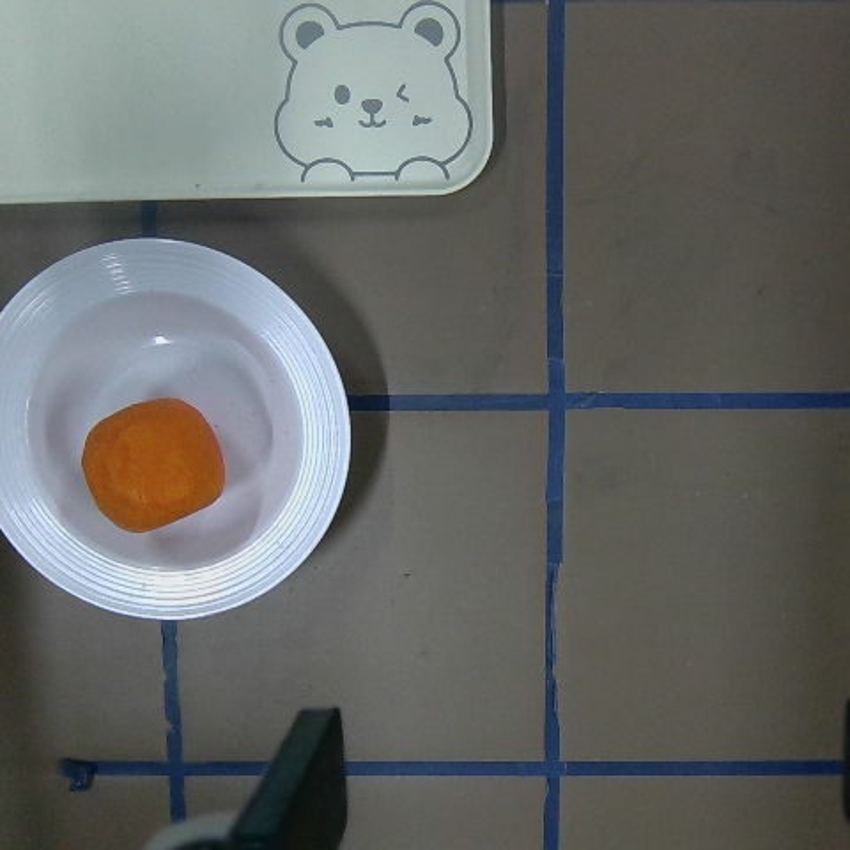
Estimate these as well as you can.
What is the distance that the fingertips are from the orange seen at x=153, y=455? Distance from the claw tips to the orange seen at x=153, y=455 is estimated at 34.8 centimetres.
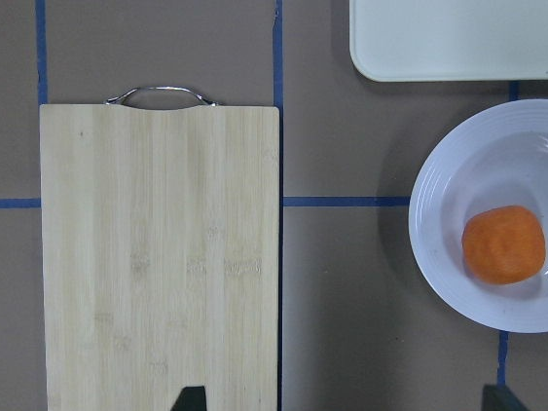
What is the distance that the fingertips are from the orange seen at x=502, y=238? Distance from the claw tips to the orange seen at x=502, y=238 is estimated at 31.8 centimetres.
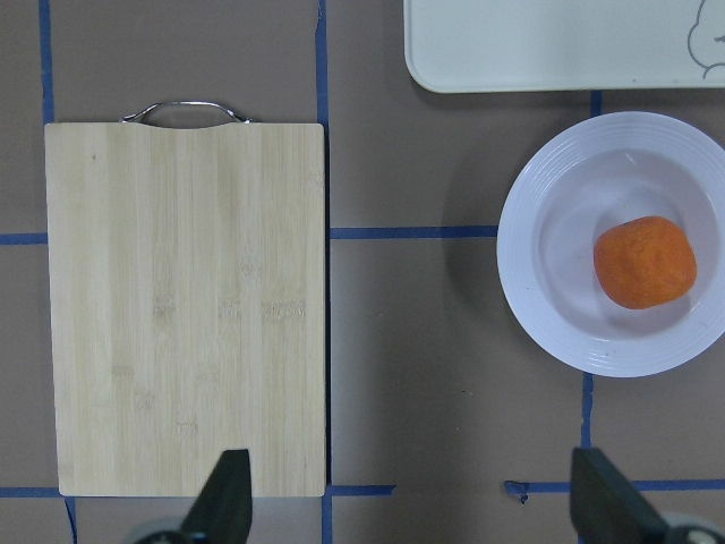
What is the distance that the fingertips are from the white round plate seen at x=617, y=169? Distance from the claw tips to the white round plate seen at x=617, y=169 is estimated at 37.8 centimetres.
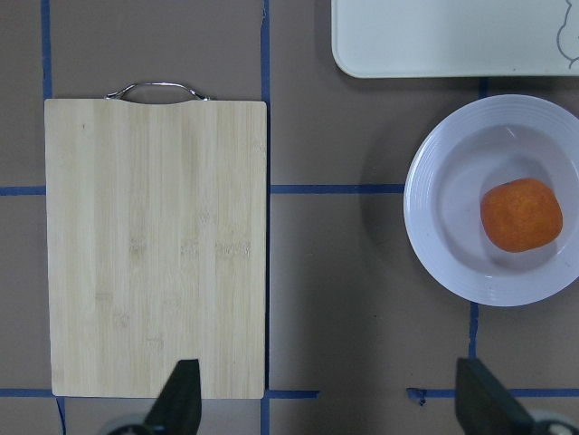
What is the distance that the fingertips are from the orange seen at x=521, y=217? Distance from the claw tips to the orange seen at x=521, y=217 is estimated at 32.3 centimetres.
